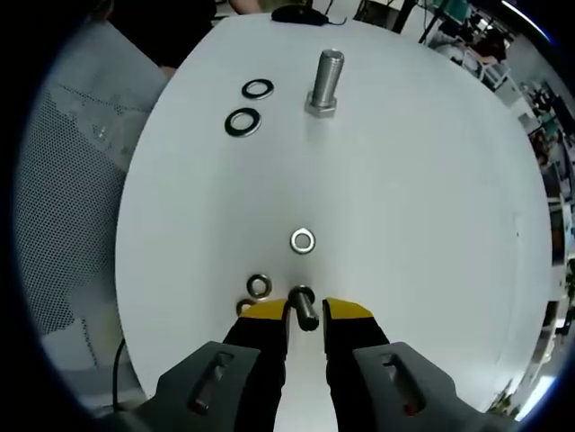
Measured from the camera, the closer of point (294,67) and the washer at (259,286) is the washer at (259,286).
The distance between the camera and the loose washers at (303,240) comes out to 14.4 centimeters.
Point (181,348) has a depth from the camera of 11.8 centimeters.
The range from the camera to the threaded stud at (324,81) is 12.8 centimeters.
